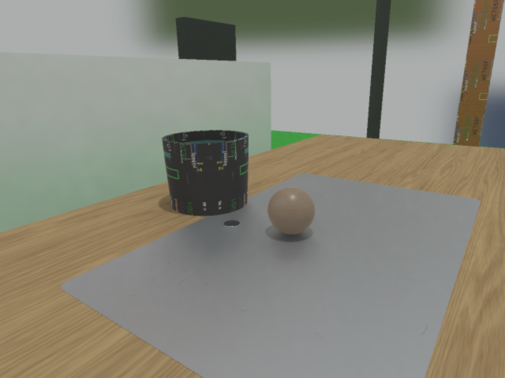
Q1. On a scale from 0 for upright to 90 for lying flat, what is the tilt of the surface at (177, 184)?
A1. 3°

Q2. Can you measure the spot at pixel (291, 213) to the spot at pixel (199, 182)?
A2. 16.7 cm

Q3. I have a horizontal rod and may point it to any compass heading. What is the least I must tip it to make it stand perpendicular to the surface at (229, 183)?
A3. 3°

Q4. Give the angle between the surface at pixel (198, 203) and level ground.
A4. 87°

